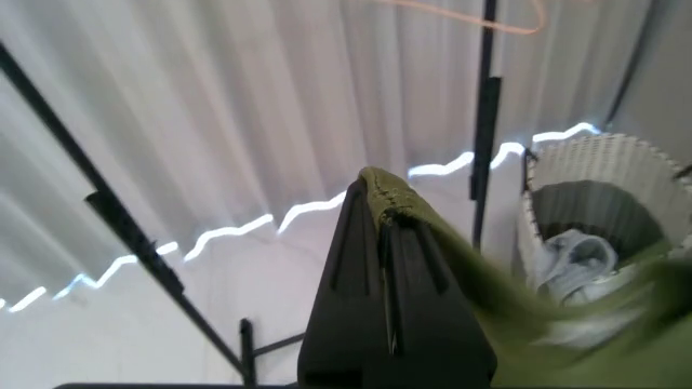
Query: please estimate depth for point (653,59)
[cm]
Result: 125.9cm
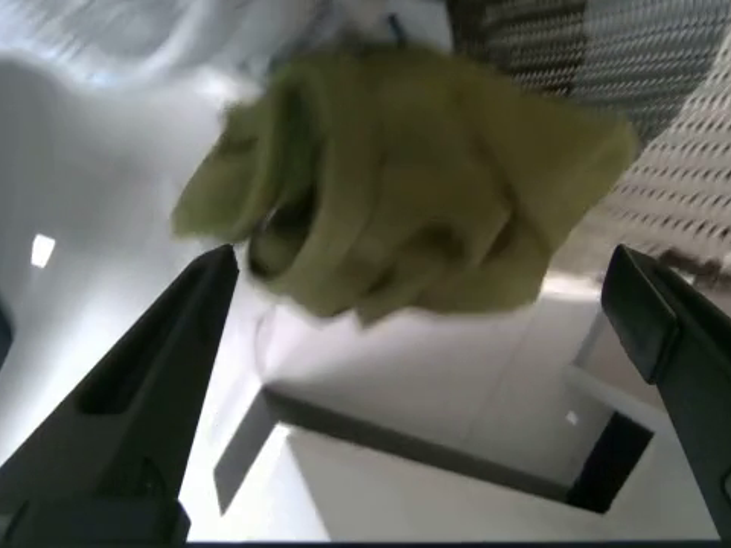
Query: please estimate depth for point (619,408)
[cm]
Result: 85.7cm
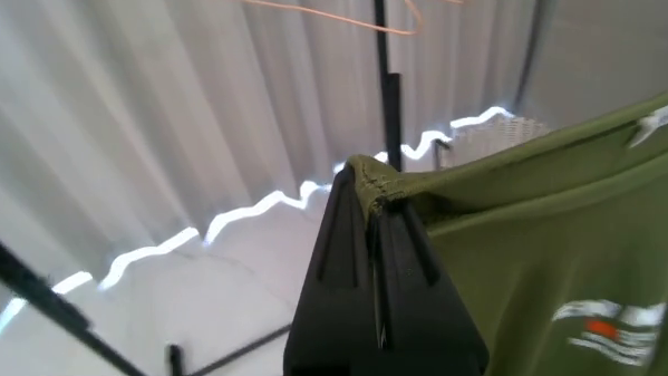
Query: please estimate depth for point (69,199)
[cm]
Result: 122.0cm
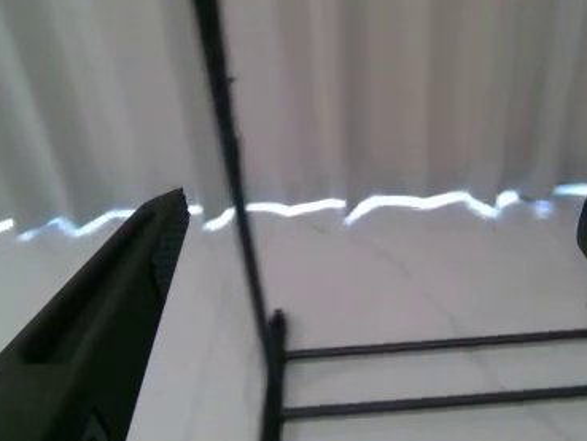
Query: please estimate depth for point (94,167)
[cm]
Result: 156.0cm
